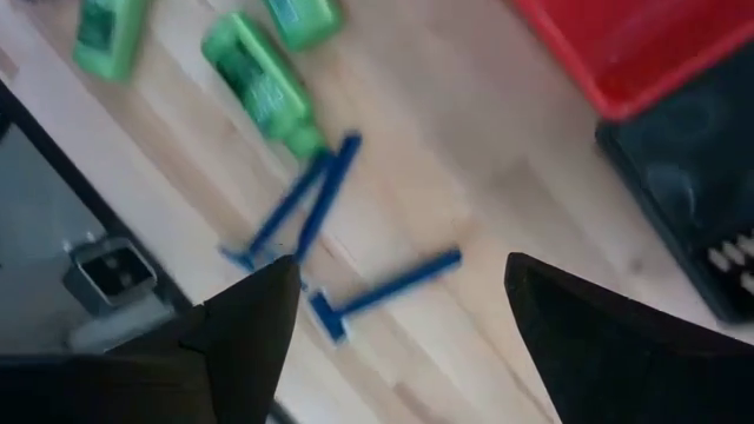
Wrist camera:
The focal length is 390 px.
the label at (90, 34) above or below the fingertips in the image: above
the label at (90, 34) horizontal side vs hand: left
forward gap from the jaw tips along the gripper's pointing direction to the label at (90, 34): 18 cm
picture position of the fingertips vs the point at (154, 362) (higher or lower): higher
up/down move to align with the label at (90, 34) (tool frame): up 8 cm
